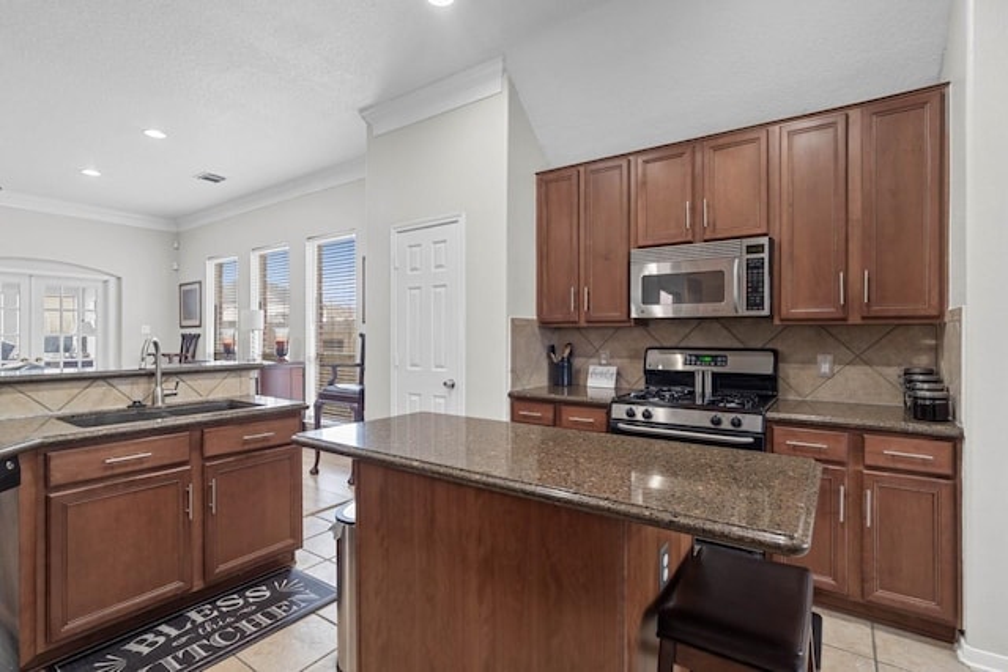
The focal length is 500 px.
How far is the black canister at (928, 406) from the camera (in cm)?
226.6
